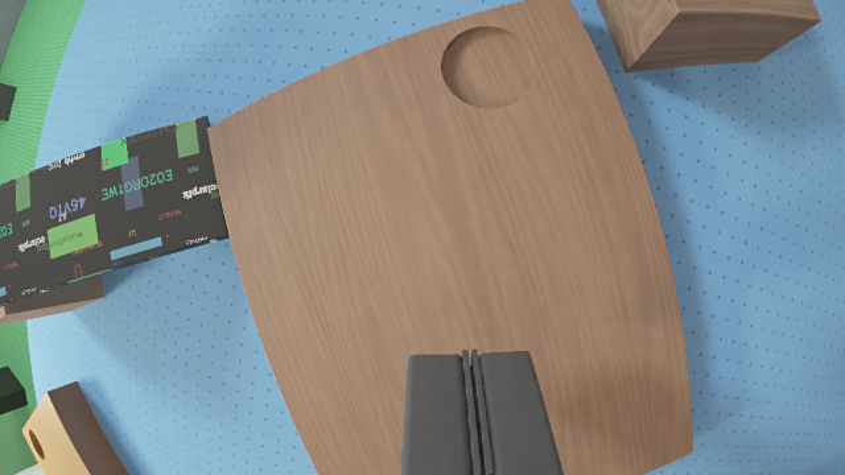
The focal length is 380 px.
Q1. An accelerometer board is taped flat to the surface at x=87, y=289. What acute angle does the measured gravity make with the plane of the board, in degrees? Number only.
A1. 0

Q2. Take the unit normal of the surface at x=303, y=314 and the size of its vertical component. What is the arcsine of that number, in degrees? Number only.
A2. 90

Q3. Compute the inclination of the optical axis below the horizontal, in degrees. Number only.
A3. 81

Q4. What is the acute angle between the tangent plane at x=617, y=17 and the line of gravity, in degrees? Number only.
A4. 0

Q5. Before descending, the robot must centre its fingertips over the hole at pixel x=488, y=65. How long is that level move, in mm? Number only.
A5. 93

